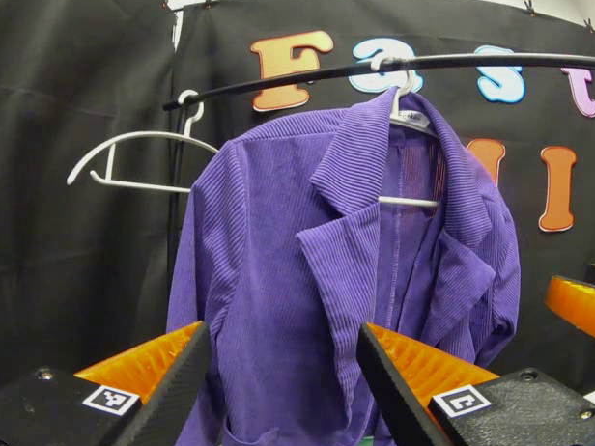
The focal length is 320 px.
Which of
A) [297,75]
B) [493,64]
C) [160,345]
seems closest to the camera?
[160,345]

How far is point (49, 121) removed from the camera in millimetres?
425

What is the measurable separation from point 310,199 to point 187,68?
0.979 meters

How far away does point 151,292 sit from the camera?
0.849m

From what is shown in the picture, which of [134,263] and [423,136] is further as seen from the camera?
[134,263]

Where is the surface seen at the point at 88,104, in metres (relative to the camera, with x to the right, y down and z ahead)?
(-0.477, -0.287, 0.534)

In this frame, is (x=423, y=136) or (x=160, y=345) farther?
(x=423, y=136)

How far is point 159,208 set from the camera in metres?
0.917

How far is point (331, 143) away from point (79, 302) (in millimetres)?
654

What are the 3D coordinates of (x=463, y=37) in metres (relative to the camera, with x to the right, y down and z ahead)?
(0.586, -0.693, 0.762)

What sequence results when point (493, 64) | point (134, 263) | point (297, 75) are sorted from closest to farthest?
point (493, 64) < point (297, 75) < point (134, 263)

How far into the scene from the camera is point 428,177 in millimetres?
317

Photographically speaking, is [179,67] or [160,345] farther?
[179,67]

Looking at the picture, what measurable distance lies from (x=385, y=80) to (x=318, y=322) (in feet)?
2.731

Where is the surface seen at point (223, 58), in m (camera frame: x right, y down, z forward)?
(-0.258, -0.644, 0.910)

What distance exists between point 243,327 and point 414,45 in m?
1.018

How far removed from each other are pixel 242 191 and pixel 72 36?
24.55 inches

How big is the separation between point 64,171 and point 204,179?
466 millimetres

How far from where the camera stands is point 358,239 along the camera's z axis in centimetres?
25.9

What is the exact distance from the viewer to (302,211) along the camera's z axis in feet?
0.922

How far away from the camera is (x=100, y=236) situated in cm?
63.4

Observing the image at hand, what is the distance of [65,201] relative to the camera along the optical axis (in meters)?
0.507

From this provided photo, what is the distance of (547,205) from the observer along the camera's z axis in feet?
2.399
